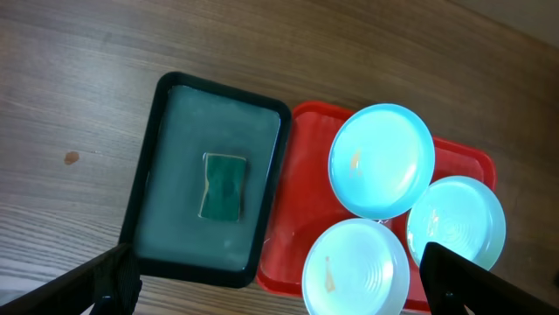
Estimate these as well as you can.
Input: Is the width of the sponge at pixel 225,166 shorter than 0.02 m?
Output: no
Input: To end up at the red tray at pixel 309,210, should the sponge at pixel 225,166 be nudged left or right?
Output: right
